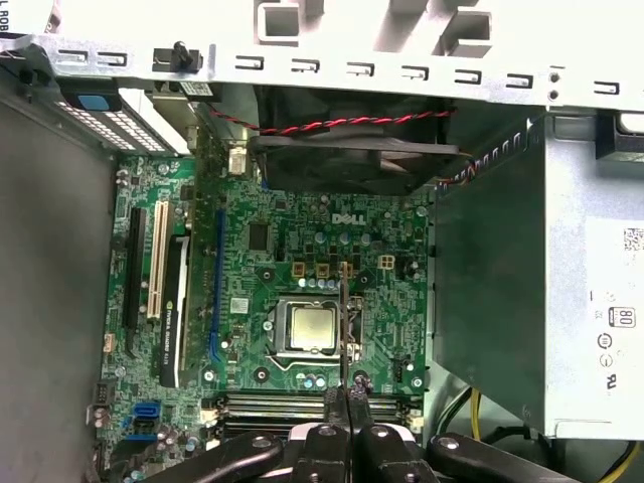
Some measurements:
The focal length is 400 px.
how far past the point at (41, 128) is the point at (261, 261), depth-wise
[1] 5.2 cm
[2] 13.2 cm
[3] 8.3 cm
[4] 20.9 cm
3
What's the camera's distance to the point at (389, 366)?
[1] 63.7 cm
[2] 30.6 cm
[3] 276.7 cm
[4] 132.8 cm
2
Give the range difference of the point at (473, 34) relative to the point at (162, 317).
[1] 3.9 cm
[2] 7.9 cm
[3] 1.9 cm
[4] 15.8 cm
2
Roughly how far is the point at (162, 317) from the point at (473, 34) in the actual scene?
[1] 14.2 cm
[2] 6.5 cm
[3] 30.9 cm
3
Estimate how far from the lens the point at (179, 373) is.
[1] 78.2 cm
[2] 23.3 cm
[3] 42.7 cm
2
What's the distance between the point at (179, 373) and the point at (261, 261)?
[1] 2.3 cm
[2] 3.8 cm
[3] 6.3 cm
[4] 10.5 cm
4
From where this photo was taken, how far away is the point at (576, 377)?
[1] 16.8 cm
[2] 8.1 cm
1
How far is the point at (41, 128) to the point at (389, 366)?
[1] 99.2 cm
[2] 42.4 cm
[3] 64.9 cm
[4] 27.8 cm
4
